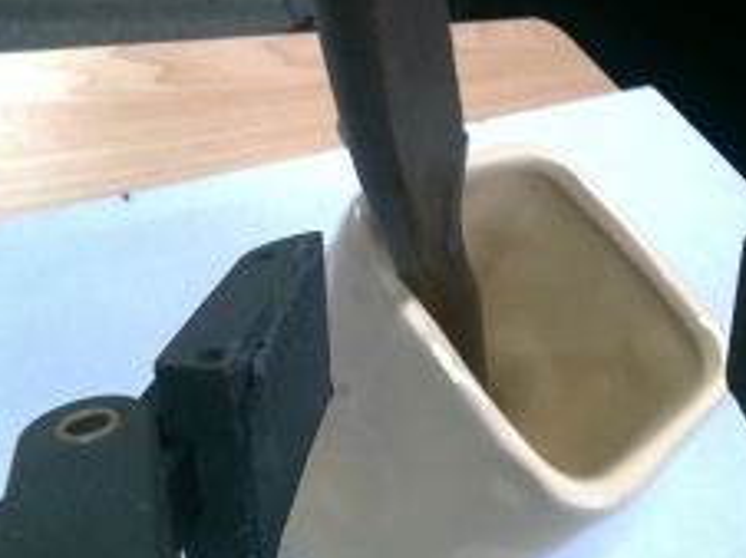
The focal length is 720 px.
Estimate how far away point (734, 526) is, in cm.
29.8
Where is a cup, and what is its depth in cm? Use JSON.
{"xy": [460, 473], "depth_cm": 13.8}
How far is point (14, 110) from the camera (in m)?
0.285
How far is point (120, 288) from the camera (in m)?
0.236
